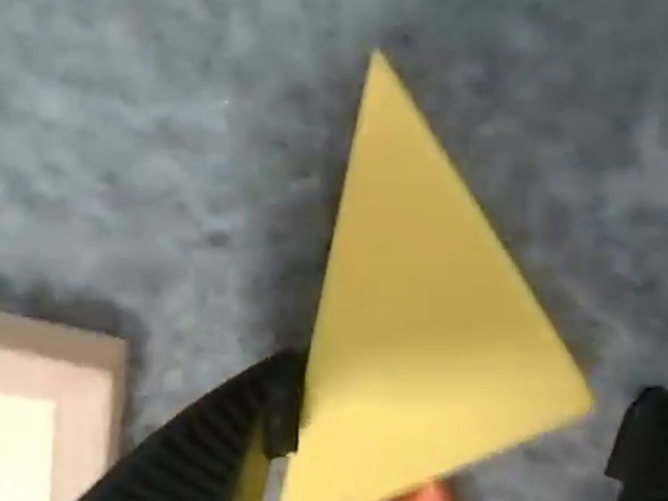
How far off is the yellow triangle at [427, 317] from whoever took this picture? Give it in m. around 0.101 metres
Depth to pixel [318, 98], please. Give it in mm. around 95 millimetres
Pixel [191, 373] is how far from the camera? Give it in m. around 0.117 metres
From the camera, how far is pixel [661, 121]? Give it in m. around 0.094 metres
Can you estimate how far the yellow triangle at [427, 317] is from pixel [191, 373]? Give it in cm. around 4.6 centimetres
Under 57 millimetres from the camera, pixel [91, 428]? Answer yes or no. no
